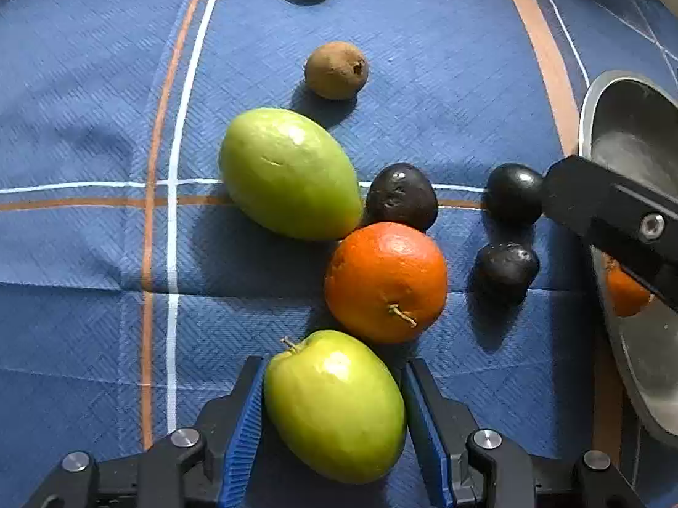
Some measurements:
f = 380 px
- In the image, is the green fruit at (292,178) up or down from the green apple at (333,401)? Return JSON.
- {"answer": "up"}
- Quick one: the green fruit at (292,178) narrower than 0.035 m? Return JSON.
- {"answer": false}
